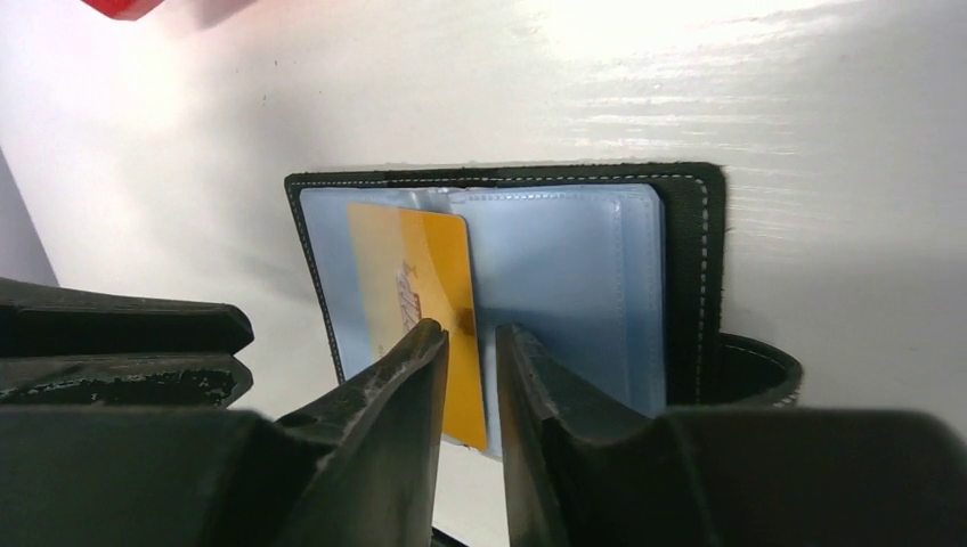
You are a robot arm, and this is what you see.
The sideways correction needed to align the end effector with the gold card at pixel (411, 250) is 2.0 centimeters left.
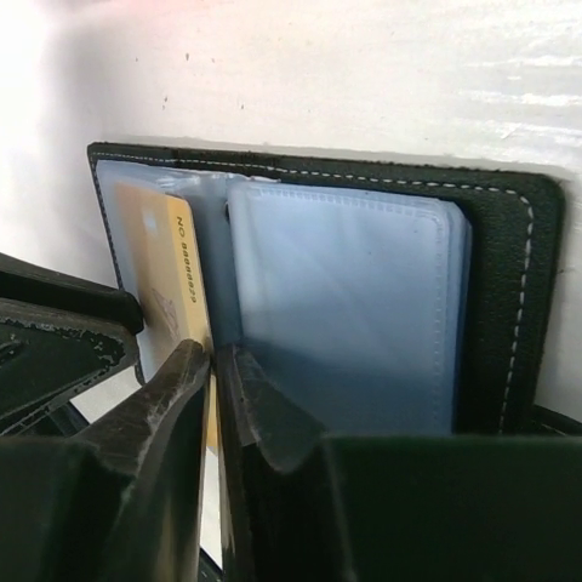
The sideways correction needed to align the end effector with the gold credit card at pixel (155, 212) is 1.7 centimeters left.
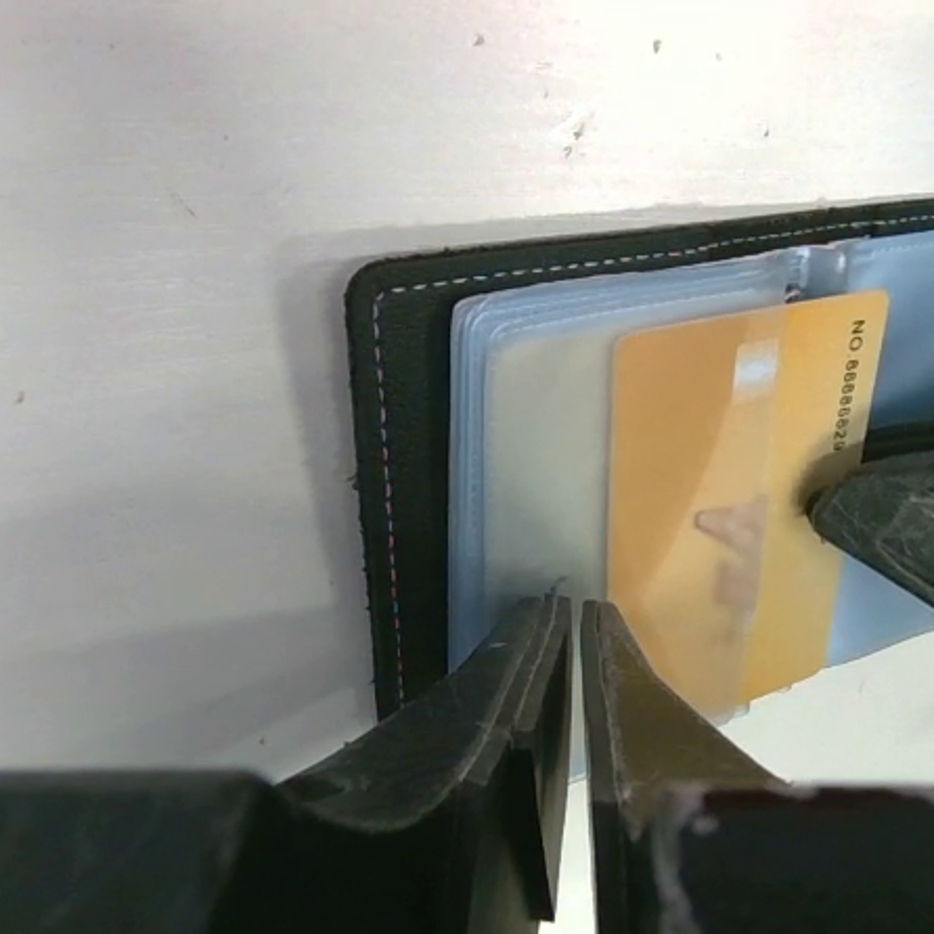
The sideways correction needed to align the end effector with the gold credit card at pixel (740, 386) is 2.8 centimeters right.
